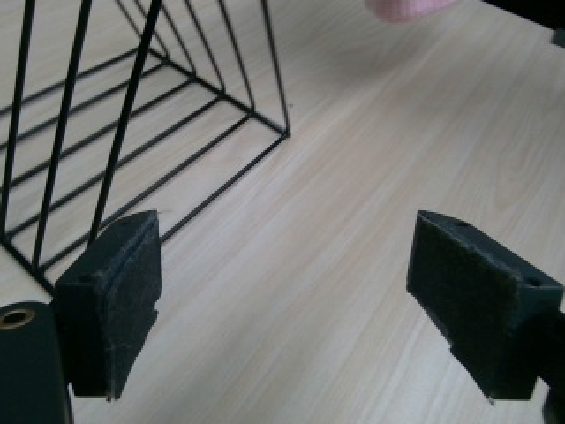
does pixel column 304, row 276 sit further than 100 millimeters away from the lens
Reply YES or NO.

YES

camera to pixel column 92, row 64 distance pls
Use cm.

30.7 centimeters

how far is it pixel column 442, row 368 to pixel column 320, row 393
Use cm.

7.0 centimeters

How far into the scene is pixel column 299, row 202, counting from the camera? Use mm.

260 millimeters

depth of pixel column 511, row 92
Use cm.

39.2 centimeters

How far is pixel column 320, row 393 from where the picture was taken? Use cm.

19.1 centimeters

